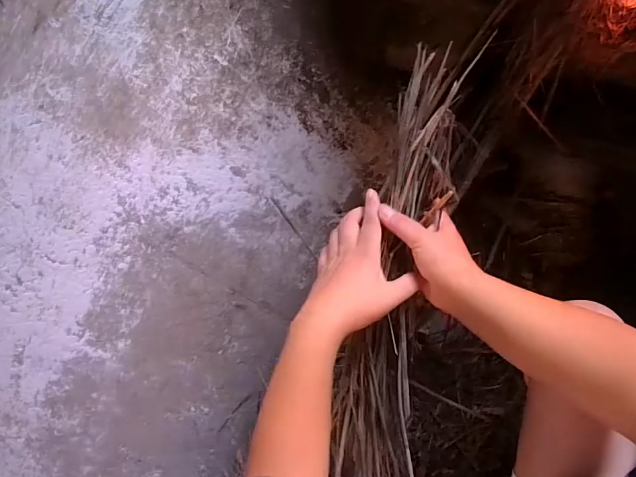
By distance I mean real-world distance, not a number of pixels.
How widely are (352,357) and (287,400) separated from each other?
0.380 ft

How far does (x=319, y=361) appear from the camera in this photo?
1.133 ft

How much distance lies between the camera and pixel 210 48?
58.4cm

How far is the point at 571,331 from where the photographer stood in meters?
0.270

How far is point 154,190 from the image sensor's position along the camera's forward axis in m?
0.621

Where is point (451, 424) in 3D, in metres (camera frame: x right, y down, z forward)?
(0.264, 0.395, 0.773)

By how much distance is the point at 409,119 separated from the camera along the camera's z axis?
0.406 metres

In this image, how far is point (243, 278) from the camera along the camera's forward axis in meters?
0.782

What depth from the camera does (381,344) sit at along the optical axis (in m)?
0.421

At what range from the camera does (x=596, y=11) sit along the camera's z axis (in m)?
0.462

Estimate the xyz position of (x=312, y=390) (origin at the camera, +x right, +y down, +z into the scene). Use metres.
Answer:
(-0.010, 0.131, 0.347)

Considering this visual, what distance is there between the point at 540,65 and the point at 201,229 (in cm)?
59.2

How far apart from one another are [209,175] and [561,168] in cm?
70.2

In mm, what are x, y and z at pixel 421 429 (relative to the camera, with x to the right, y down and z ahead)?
(213, 430, 834)

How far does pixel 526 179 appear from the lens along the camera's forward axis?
813mm

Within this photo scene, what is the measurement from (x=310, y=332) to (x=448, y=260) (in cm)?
14.0

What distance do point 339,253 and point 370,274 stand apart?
0.040m
